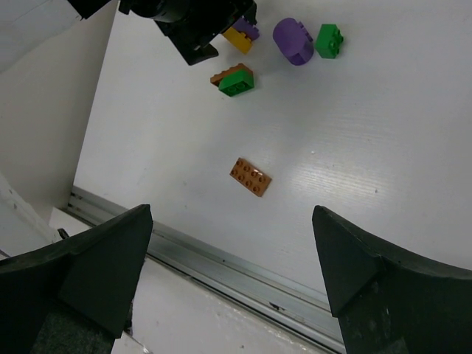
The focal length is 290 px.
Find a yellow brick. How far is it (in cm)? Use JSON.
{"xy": [237, 38], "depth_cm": 45.2}
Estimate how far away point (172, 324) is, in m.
0.48
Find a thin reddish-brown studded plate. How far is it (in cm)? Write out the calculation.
Position in the image: (245, 172)
Edge pixels: (244, 185), (256, 168)
Apparent span = √((256 − 244)² + (185 − 168)²) = 21 px
Physical span ≈ 3.2 cm
Distance = focal length × physical span ÷ apparent span = 290 × 3.2 ÷ 21 = 44.2 cm
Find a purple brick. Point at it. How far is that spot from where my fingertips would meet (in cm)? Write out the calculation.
Where the fingertips would meet: at (231, 212), depth ≈ 14.9 cm
Purple brick: at (293, 40), depth ≈ 39.3 cm
Forward = object depth − fingertip depth = 39.3 − 14.9 = 24.4 cm
Right of the fingertips ≈ 7.6 cm
Down from the fingertips ≈ -20.2 cm
Total distance = √(forward² + right² + down²) = √(24.4² + 7.6² + (-20.2)²) = 32.6 cm
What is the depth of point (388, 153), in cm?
33.6
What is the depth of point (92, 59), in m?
0.78
